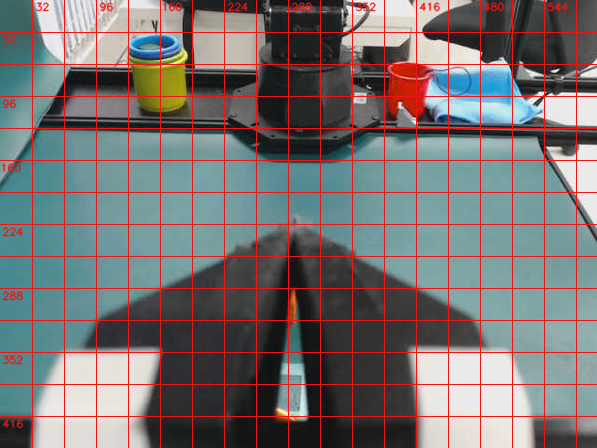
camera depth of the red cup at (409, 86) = 0.776 metres
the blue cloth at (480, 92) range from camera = 0.841 metres
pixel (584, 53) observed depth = 1.693 metres
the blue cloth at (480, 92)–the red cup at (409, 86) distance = 0.132 metres
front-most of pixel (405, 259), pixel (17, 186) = pixel (405, 259)
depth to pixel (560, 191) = 0.659 metres
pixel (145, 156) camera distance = 0.722 metres
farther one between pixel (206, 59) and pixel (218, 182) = pixel (206, 59)
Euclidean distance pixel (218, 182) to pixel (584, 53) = 1.450 metres
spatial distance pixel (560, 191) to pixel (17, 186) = 0.605 metres
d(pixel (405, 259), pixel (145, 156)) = 0.349 metres
